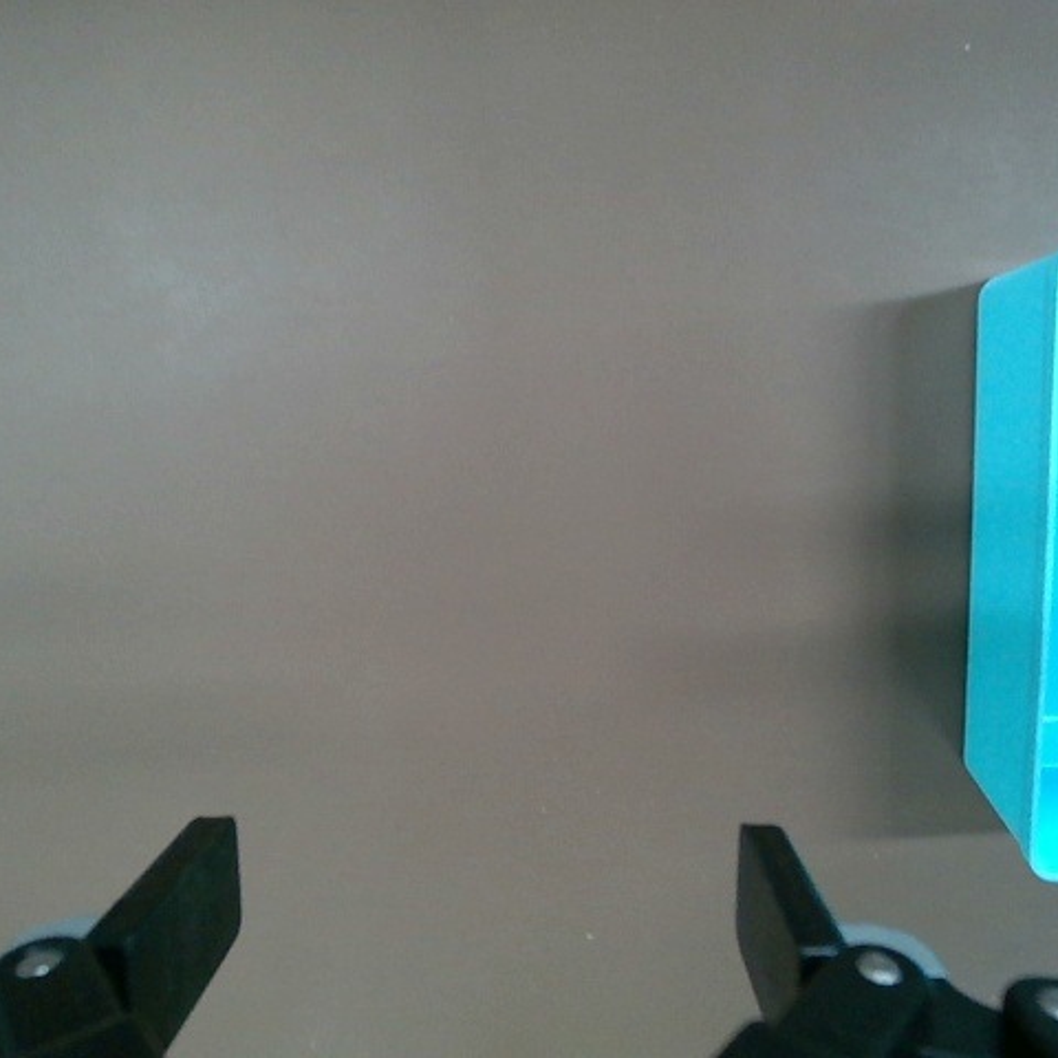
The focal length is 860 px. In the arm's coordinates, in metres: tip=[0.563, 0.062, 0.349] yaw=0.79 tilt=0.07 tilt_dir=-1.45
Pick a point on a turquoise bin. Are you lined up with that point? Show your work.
Turquoise bin: pixel (1008, 554)
Where the gripper would land: (553, 531)
Error right in the picture ≈ 0.246 m
Error up in the picture ≈ -0.005 m
Picture right, in the arm's axes = (cos(yaw), sin(yaw)) = (cos(0.79), sin(0.79)) = (0.704, 0.710)
Picture up, in the arm's axes = (-sin(yaw), cos(yaw)) = (-0.710, 0.704)
Move = error right × picture right + error up × picture up = 0.246 × (0.704, 0.710) + (-0.005) × (-0.710, 0.704) = (0.177, 0.171) m
New position = tip + move = (0.563, 0.062) + (0.177, 0.171) = (0.740, 0.233) m
Distance to move = √(0.177² + 0.171²) = 0.246 m
Lined up (within 0.02 m)? 0.246 ≥ 0.02, so no
